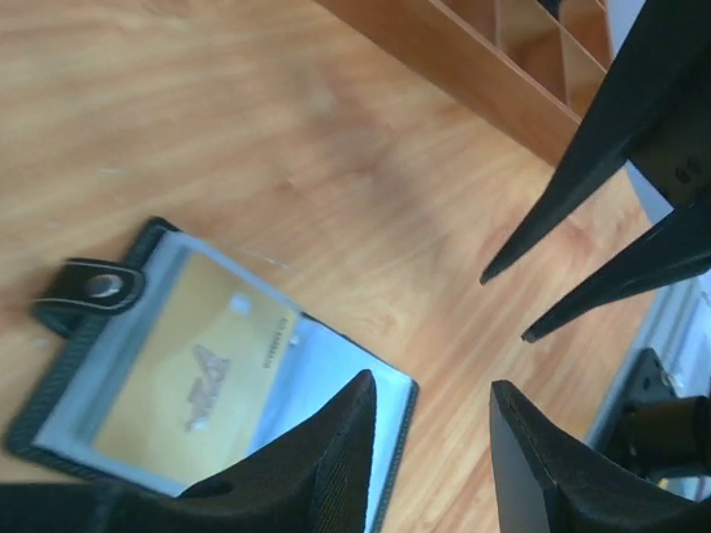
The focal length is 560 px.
1. How far is the card holder located at <98, 286> from my fingertips (mm)?
117
2. Does the yellowish card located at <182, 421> lie on the left-hand or right-hand side of the gripper?
left
3. how much further does the gripper need to advance to be level with the yellowish card
I need it in mm.
22
